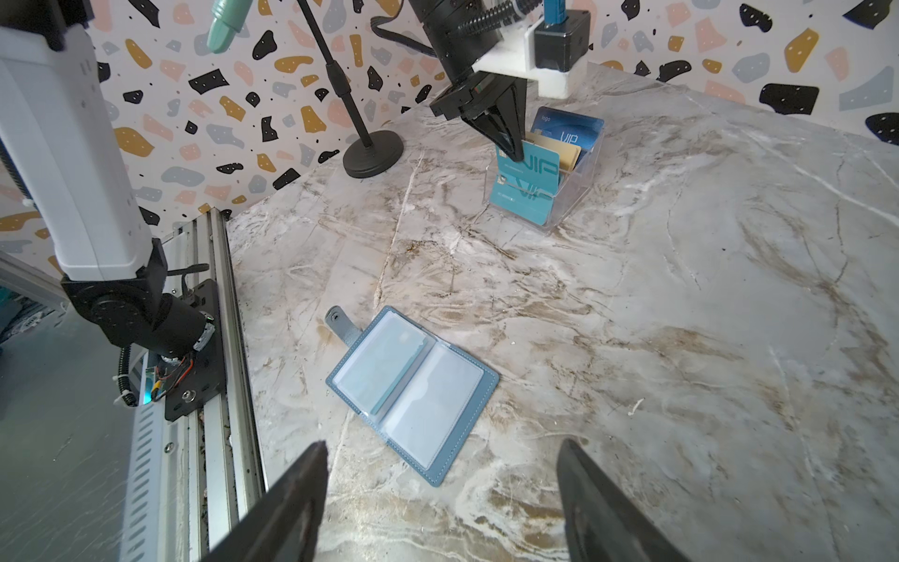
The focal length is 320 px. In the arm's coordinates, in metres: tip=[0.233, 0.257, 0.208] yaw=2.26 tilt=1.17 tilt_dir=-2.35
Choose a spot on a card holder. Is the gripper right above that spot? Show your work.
Card holder: at (416, 387)
Where the gripper would land: (502, 517)
Error right in the picture ≈ -0.068 m
Error up in the picture ≈ 0.096 m
Picture right, in the arm's axes = (cos(yaw), sin(yaw)) = (cos(2.26), sin(2.26)) = (-0.636, 0.772)
Picture up, in the arm's axes = (-sin(yaw), cos(yaw)) = (-0.772, -0.636)
Move = error right × picture right + error up × picture up = -0.068 × (-0.636, 0.772) + 0.096 × (-0.772, -0.636) = (-0.031, -0.114) m
New position = tip + move = (0.233, 0.257) + (-0.031, -0.114) = (0.202, 0.143) m
Distance to move = √((-0.031)² + (-0.114)²) = 0.118 m
Lined up (within 0.02 m)? 0.118 ≥ 0.02, so no
